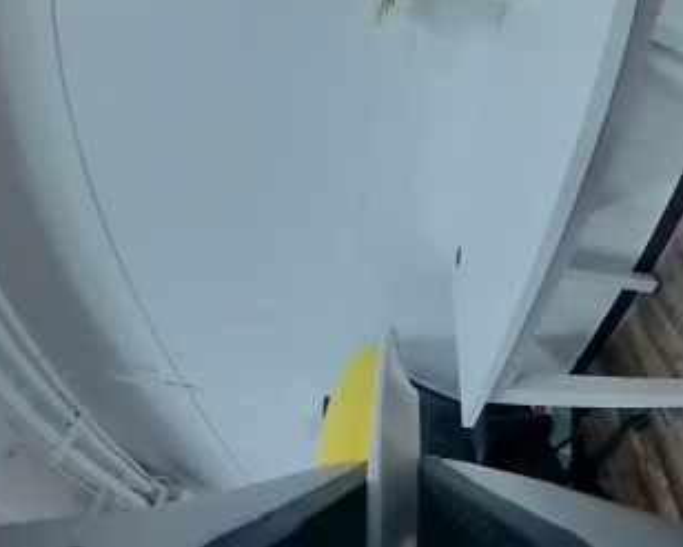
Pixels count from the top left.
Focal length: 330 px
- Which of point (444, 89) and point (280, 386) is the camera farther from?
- Point (280, 386)
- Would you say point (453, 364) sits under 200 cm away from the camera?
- Yep
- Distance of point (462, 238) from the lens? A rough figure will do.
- 95 cm
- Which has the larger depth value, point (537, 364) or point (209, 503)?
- Point (537, 364)
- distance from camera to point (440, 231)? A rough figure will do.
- 108 cm
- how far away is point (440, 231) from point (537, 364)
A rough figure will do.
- 85 cm
